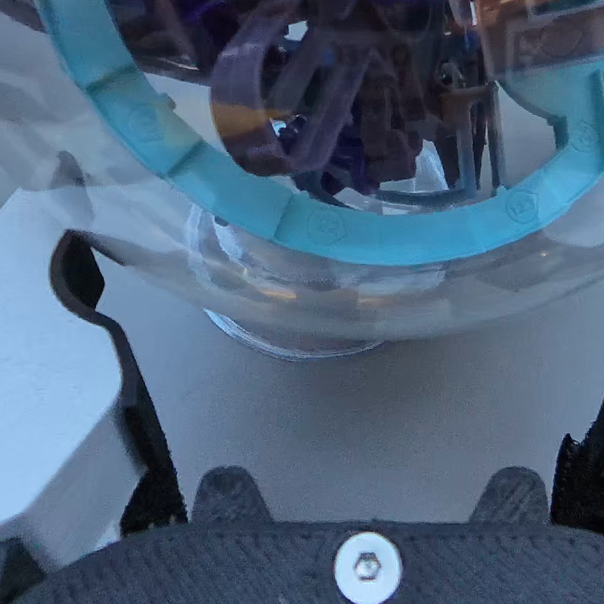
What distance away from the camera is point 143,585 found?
5.9cm

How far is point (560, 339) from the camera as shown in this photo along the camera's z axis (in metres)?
0.204

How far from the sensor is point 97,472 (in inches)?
2.98

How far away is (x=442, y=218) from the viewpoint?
71 mm

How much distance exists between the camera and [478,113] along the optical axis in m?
0.060

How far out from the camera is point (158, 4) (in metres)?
0.057
